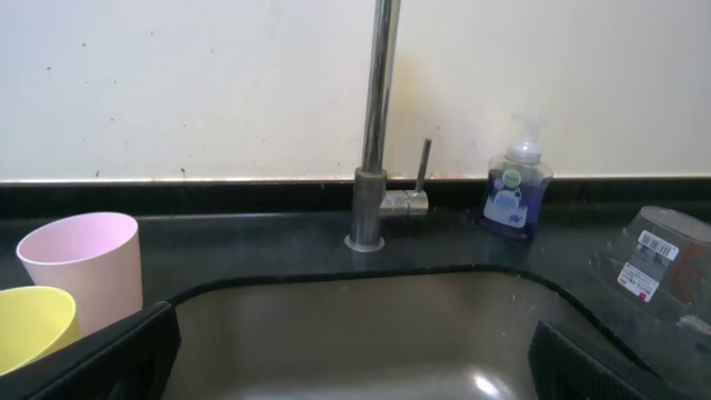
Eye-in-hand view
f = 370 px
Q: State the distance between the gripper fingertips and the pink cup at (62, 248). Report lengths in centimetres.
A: 29.9
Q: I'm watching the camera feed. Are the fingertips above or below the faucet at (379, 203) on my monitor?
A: Below
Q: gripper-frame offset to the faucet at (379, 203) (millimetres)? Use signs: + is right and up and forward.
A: [23, -126, 298]
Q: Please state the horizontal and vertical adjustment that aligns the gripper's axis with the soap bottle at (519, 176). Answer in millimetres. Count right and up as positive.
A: [208, -119]
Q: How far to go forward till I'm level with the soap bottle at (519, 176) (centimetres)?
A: 36.3
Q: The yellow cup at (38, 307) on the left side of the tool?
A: Yes
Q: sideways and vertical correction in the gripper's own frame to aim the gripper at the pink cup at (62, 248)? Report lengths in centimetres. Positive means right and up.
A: [-23.5, -9.4]
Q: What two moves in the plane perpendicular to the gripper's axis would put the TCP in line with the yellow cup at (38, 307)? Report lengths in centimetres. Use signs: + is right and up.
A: [-19.7, -8.8]
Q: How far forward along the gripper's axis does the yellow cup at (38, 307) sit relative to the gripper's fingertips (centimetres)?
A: 8.9
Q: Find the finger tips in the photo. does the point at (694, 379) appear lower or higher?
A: Lower
